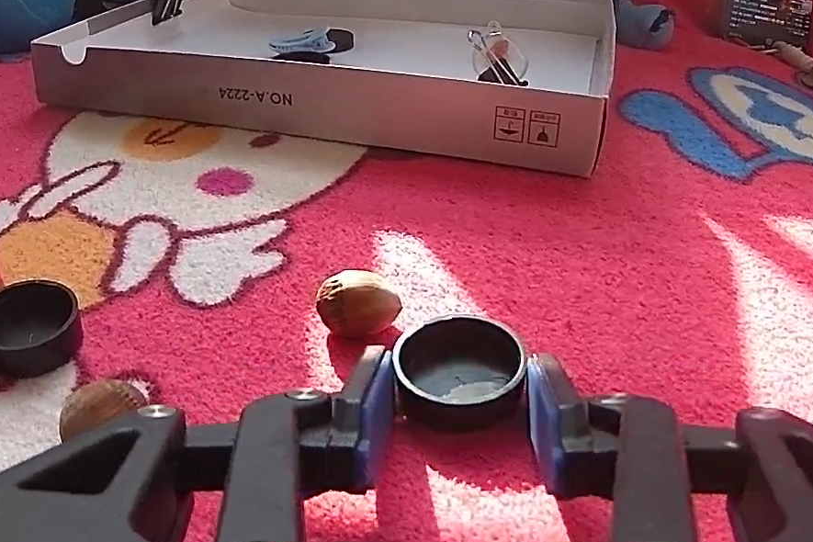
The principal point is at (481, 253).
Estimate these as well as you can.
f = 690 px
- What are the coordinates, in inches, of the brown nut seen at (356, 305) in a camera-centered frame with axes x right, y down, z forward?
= (-1.1, 1.1, 7.2)
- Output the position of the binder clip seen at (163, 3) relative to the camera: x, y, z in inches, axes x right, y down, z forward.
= (-7.8, -5.2, 16.3)
